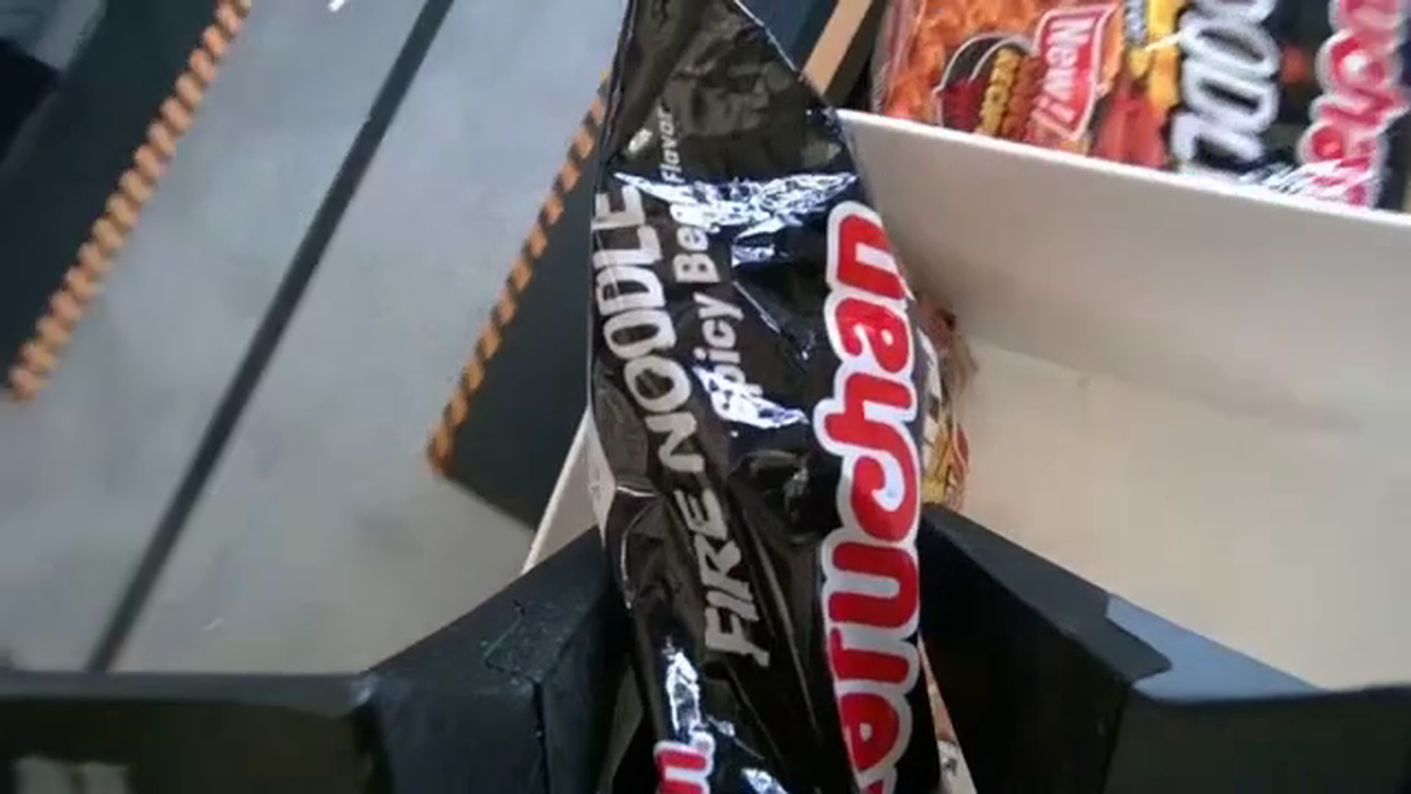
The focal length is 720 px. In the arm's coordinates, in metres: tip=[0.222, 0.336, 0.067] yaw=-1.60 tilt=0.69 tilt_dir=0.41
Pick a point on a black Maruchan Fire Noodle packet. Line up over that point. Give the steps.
Black Maruchan Fire Noodle packet: at (761, 420)
Where the gripper would land: (778, 528)
Gap right in the picture ~ 0.008 m, after correcting for the viewing angle (in raw pixels, the point is left of the landing spot)
Gap up in the picture ~ 0.008 m
Picture right, in the arm's axes = (cos(yaw), sin(yaw)) = (cos(-1.60), sin(-1.60)) = (-0.029, -1.000)
Picture up, in the arm's axes = (-sin(yaw), cos(yaw)) = (1.000, -0.029)
Move = gap right * picture right + gap up * picture up = 0.008 * (-0.029, -1.000) + 0.008 * (1.000, -0.029) = (0.008, -0.008) m
New position = tip + move = (0.222, 0.336) + (0.008, -0.008) = (0.230, 0.328) m
Distance to move = sqrt(0.008**2 + (-0.008)**2) = 0.011 m
Lined up already (within 0.02 m)? 0.011 < 0.02, so yes
